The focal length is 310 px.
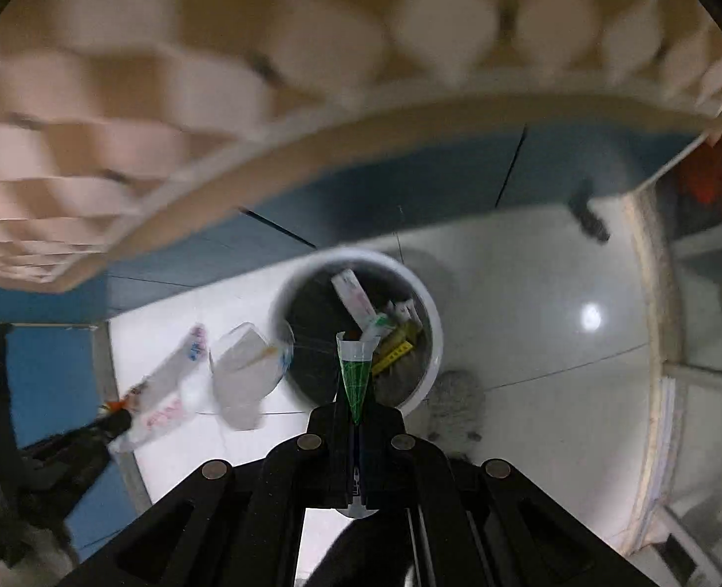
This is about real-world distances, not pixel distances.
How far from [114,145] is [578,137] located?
437mm

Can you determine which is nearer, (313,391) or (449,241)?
(313,391)

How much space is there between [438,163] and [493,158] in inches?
2.79

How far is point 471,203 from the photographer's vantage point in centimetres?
48.8

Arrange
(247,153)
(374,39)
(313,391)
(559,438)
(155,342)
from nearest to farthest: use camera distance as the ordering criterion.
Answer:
(374,39)
(247,153)
(313,391)
(559,438)
(155,342)

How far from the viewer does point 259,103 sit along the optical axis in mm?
135

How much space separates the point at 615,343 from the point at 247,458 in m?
0.999

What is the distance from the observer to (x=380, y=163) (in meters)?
0.301

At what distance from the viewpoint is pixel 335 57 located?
11.4 cm

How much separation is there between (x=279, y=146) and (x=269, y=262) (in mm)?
534

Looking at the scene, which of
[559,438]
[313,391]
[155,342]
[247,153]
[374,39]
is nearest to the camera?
[374,39]

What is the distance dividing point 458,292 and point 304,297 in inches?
12.99

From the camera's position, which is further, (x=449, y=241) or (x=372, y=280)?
(x=449, y=241)

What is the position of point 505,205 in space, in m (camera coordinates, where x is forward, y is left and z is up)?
(0.531, -0.280, 0.171)

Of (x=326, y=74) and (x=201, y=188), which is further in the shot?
(x=201, y=188)

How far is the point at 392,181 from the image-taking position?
35.7cm

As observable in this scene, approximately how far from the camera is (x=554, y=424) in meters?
0.547

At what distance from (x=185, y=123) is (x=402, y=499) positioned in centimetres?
19.6

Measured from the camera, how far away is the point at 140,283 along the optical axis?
0.568 meters

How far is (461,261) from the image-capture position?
2.066 ft

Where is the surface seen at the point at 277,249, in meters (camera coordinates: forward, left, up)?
(0.586, 0.165, 0.086)

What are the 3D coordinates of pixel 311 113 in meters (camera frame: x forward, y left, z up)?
(0.153, 0.028, 0.103)

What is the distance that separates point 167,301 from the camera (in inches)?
32.75
